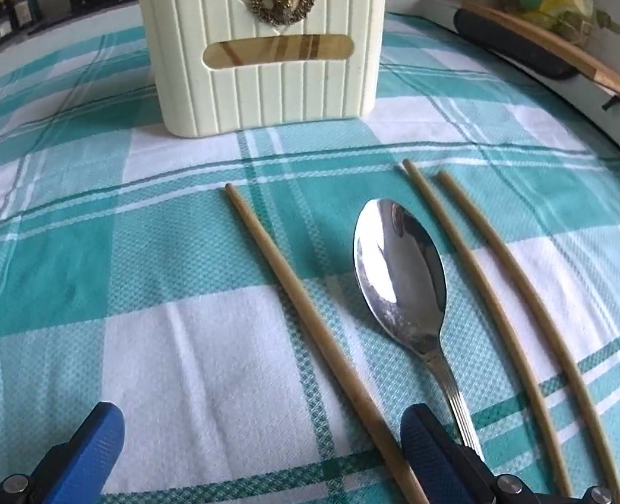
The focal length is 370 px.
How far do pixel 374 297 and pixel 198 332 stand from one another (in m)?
0.07

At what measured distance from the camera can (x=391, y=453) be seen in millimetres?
106

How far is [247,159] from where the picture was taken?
8.63 inches

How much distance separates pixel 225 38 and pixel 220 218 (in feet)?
0.38

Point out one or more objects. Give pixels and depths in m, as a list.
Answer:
- cream holder (263,41): 0.202 m
- spoon (403,282): 0.142 m

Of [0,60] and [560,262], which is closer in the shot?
[560,262]

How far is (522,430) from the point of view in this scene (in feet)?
0.38

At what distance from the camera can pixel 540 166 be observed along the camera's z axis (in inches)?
9.93

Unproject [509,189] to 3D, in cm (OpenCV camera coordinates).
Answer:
(13.6, -4.7, 22.2)

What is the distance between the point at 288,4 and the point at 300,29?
0.02 m

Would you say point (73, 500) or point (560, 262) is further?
point (560, 262)

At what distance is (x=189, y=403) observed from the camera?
0.379 ft

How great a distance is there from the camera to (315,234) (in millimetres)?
176

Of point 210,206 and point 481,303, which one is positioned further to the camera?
point 210,206

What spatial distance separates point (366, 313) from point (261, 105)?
0.531 feet

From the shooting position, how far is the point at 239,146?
0.23 metres

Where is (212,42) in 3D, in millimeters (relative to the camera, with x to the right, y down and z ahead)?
(-53, -130, 192)

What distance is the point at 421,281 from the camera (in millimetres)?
143
